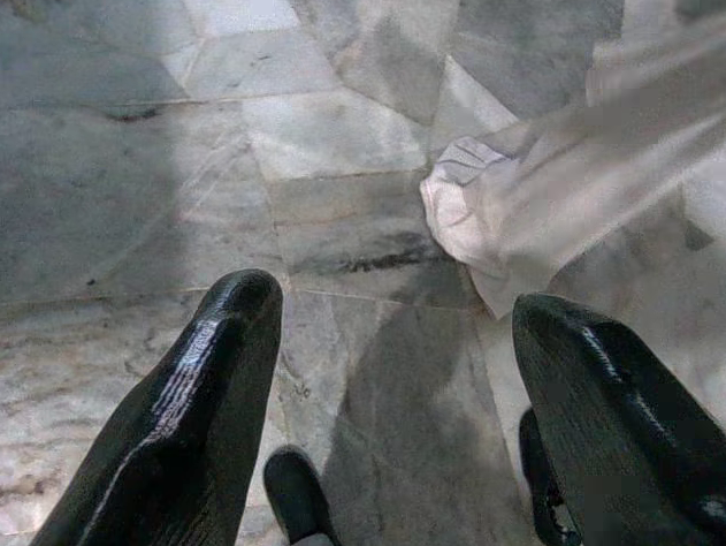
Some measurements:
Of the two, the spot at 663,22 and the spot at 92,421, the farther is the spot at 663,22.
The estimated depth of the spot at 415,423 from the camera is 27 in.
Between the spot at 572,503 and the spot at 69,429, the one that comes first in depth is the spot at 572,503.
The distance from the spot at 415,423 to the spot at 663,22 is 35 in.
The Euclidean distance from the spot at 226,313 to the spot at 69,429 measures 29 in.
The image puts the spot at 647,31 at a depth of 34 in.
